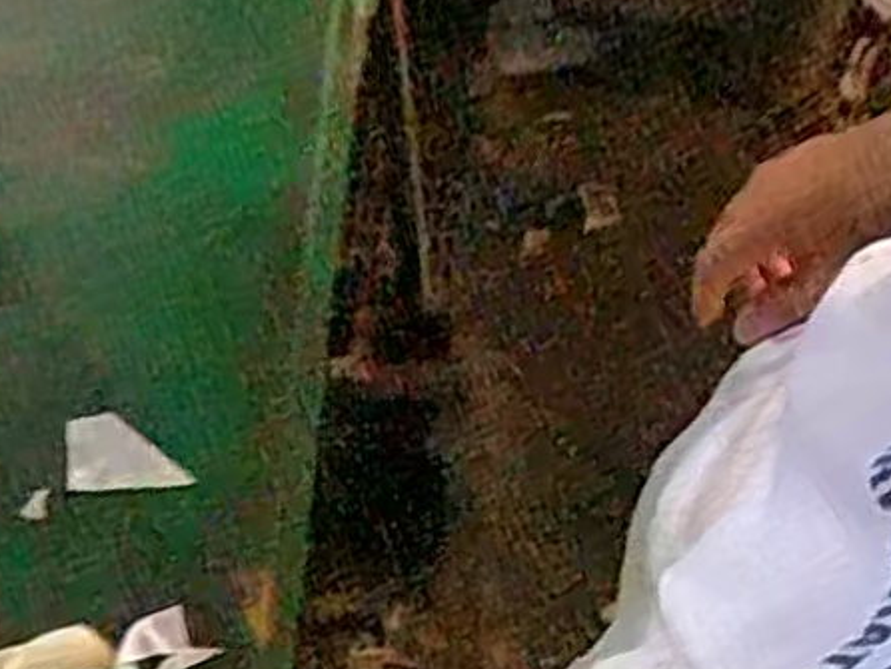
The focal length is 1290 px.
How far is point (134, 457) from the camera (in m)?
0.655
